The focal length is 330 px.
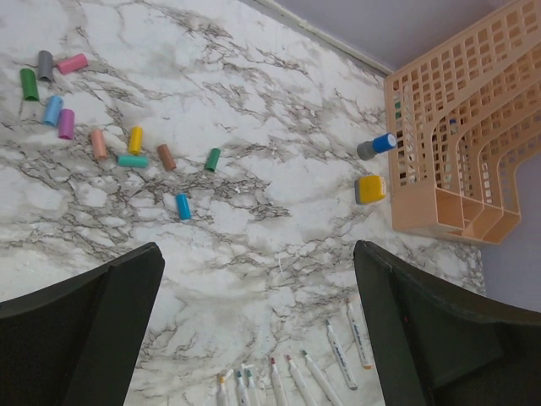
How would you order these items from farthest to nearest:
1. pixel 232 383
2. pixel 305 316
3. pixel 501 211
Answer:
pixel 501 211 → pixel 305 316 → pixel 232 383

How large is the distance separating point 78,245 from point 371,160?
0.488 meters

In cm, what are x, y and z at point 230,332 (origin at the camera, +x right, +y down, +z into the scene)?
(-5.3, 15.3, 40.4)

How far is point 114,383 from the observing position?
4.10 inches

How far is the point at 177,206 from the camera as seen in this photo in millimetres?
396

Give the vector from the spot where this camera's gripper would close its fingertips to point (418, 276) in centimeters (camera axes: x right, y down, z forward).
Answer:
(5.1, 0.2, -4.9)

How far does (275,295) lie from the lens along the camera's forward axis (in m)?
0.447

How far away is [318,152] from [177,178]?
0.242 metres

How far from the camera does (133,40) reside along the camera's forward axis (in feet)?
1.326

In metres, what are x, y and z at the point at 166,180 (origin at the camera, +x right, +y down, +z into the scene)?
(-0.127, -0.032, 0.395)

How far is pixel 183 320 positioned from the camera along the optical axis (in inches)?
14.77

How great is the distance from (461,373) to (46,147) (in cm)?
39.0

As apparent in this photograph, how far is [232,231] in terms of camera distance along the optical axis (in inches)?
16.92

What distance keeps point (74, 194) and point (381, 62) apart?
62.5 centimetres

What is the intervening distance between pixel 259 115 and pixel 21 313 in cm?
45.0

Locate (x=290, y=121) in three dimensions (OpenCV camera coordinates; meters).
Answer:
(0.026, -0.135, 0.521)

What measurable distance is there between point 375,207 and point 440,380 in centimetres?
54.0

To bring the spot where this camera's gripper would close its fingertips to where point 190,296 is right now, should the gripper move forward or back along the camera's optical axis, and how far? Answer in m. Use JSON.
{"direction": "forward", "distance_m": 0.236}

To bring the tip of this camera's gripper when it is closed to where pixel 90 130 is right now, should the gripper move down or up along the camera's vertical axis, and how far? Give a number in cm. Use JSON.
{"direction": "up", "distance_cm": 10.2}

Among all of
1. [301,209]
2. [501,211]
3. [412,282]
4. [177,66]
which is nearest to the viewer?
[412,282]

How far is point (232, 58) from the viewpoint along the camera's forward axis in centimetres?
48.2

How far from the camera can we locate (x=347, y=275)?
52.6 cm

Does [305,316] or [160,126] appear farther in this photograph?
[305,316]

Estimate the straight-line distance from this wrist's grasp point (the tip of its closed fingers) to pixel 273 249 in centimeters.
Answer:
31.3

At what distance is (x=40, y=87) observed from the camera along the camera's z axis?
1.113 feet

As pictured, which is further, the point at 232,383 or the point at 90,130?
the point at 232,383

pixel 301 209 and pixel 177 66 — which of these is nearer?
pixel 177 66
